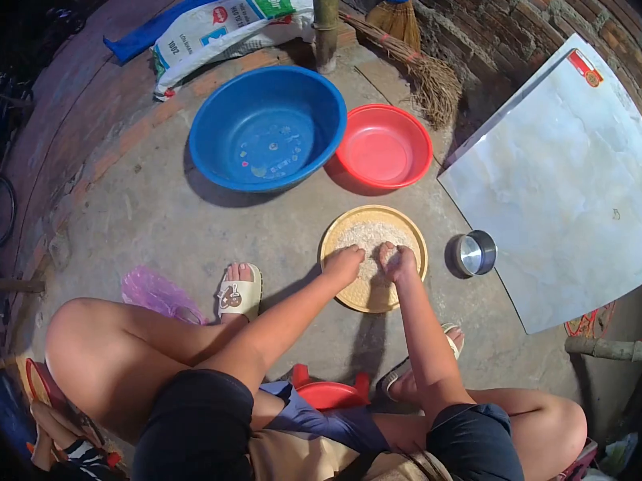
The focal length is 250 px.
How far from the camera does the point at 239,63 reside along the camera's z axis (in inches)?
26.27

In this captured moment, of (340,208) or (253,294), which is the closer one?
(253,294)

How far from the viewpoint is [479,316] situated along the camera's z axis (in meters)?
0.57

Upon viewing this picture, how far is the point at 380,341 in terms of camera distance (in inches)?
22.76

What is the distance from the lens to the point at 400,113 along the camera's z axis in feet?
1.97

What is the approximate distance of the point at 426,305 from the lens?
1.396 ft

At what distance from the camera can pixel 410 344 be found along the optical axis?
1.297ft

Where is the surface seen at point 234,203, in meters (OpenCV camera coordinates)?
(-0.249, -0.106, 0.674)

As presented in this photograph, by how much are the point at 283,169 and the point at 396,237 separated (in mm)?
359

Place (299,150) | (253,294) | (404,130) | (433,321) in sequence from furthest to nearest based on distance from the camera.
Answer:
(299,150) → (404,130) → (253,294) → (433,321)

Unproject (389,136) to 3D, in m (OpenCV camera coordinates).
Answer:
(0.191, -0.292, 0.632)

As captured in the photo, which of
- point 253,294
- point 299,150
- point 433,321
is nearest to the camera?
point 433,321

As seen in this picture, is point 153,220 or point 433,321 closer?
point 433,321

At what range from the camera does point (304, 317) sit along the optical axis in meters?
0.41

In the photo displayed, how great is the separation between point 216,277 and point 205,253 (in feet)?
0.25

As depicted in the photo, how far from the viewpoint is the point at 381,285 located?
0.60 metres

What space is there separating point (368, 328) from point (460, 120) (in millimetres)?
723

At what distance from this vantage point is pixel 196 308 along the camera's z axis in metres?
0.58

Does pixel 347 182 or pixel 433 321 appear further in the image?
pixel 347 182

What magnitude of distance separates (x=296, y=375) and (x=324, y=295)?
0.25 metres

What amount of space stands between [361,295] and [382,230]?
0.17m

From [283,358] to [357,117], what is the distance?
0.67 metres

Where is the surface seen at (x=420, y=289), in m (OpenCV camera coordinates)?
(0.197, 0.098, 0.454)
